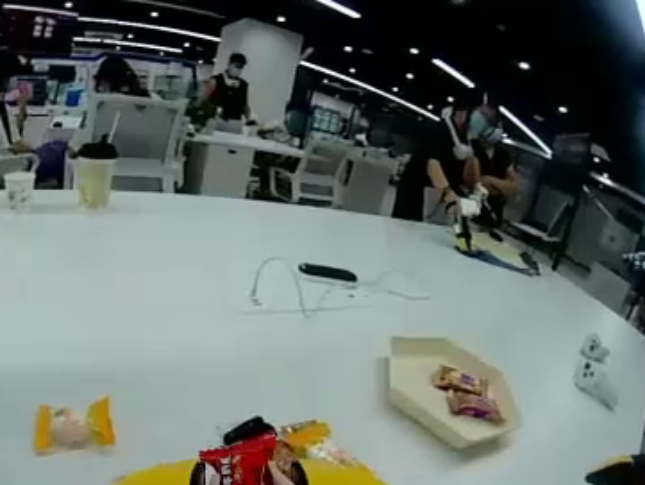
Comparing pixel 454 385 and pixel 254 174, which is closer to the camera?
pixel 454 385

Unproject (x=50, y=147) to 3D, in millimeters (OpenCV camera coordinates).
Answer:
(-1518, -604, 1724)

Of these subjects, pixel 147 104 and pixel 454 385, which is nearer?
pixel 454 385

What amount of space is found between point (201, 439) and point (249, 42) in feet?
18.989

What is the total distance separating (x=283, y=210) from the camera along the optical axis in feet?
3.718

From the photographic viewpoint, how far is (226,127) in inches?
149.85

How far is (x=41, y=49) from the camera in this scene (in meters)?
1.778

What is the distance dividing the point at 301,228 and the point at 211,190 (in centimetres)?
205.7

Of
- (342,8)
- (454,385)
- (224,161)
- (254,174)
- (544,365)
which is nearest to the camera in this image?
(454,385)

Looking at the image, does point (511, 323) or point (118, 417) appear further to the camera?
point (511, 323)

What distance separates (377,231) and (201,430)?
99.7 cm

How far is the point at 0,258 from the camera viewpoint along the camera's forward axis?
0.426 metres

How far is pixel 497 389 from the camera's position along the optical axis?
0.476m

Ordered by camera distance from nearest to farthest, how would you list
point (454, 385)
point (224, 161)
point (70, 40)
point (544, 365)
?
point (454, 385), point (544, 365), point (70, 40), point (224, 161)

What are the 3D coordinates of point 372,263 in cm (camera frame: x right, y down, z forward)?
(12.0, 4.9, 89.5)

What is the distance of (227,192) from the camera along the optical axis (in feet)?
9.646

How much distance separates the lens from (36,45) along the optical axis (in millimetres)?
1728

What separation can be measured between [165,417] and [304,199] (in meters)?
3.027

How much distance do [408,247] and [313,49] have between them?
5.369 meters

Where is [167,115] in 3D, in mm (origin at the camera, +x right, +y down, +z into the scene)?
(-695, -612, 1594)

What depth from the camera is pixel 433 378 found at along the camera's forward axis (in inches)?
18.92

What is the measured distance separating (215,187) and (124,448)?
2.777 metres

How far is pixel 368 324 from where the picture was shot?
59.1cm
